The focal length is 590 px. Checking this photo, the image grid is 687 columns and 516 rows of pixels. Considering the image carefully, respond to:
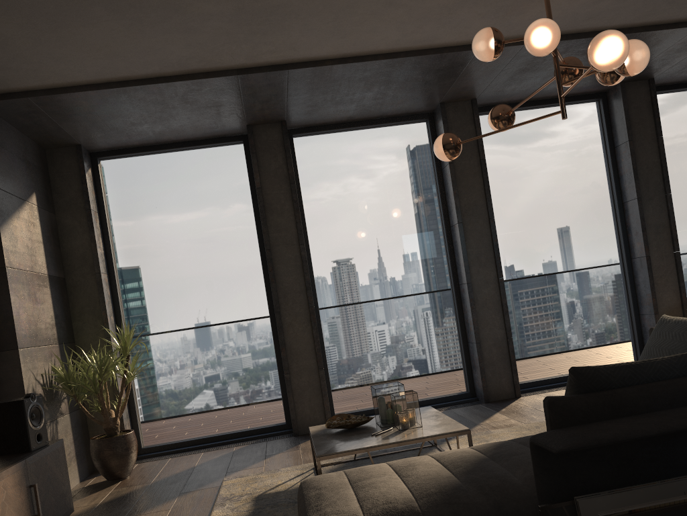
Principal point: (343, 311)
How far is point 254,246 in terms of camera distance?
5.94m

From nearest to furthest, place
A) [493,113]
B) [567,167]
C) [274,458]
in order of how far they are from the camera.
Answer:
[493,113], [274,458], [567,167]

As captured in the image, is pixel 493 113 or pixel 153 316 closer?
pixel 493 113

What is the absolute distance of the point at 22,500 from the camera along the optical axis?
10.9 feet

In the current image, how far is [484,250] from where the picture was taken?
5.92 metres

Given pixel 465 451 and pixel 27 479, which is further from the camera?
pixel 27 479

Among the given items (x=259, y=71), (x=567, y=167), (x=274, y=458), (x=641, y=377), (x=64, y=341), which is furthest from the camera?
(x=567, y=167)

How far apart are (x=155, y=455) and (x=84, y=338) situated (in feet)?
4.25

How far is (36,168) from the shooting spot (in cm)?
520

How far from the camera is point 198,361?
19.3 ft

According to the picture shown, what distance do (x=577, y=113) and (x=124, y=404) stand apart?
5.41 m

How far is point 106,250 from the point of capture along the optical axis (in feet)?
18.9

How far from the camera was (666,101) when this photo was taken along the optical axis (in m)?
6.44

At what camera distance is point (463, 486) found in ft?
7.75

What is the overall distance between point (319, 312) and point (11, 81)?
3.22 meters

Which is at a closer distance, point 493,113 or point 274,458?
point 493,113

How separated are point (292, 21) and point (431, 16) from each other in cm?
99

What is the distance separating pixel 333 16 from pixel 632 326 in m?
4.54

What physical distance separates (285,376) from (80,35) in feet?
10.6

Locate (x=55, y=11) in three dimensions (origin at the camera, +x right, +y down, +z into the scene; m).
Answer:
(-1.64, -1.71, 3.38)

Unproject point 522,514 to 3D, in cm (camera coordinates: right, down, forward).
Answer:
(67, 75, 220)

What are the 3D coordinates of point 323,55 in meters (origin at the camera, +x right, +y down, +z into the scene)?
(-0.16, -1.94, 4.49)

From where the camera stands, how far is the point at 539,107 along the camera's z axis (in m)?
6.28
